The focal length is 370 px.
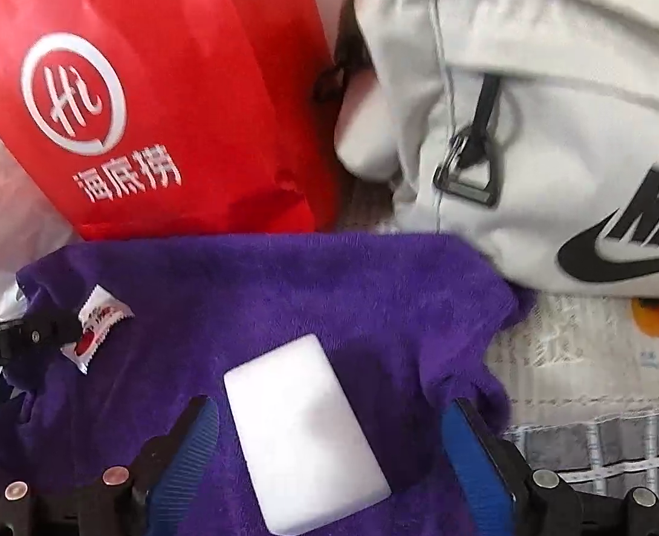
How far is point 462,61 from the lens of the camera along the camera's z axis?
134 millimetres

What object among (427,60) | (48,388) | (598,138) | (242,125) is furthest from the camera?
(48,388)

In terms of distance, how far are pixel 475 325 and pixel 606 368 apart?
0.090 metres

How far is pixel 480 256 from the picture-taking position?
0.171 meters

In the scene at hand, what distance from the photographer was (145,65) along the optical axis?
145 millimetres

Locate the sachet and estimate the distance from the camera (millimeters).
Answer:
(97, 329), 235 millimeters

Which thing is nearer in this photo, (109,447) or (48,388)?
(109,447)

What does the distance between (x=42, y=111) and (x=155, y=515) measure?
0.234 metres

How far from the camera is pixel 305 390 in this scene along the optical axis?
0.151 meters

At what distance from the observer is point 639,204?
0.407 feet

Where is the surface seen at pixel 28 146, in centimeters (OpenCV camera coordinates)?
(-21.4, -9.4, 19.2)

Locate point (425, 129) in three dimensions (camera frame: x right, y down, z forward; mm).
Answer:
(46, -68, 170)

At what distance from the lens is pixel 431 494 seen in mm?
130

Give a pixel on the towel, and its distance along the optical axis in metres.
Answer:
(262, 291), 0.224 metres

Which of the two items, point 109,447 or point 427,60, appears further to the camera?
point 109,447

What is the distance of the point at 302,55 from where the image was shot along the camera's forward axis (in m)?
0.187

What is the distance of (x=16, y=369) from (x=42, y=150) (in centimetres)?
17.1

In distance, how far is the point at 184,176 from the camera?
200 mm

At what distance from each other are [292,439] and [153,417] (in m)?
0.105
